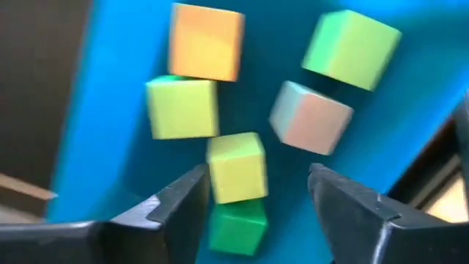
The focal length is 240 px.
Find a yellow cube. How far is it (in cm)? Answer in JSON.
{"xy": [235, 152], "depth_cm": 11.8}
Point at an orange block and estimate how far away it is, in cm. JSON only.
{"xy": [206, 37], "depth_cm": 9.8}
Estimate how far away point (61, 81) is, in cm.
13.9
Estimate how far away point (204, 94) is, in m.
0.103
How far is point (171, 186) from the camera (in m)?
0.080
